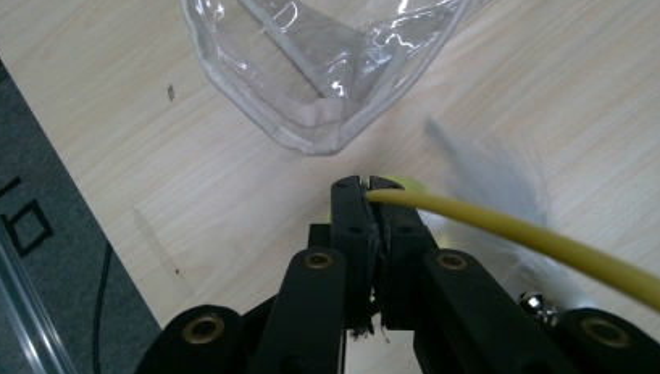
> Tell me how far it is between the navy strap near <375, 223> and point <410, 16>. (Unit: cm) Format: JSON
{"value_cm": null}
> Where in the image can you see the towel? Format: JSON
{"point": null}
> I'm wondering how far point <163, 203> is from the grey feather near <494, 174>. (Unit: cm) Format: JSON
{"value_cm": 26.7}
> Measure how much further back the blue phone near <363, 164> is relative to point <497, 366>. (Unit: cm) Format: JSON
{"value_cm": null}
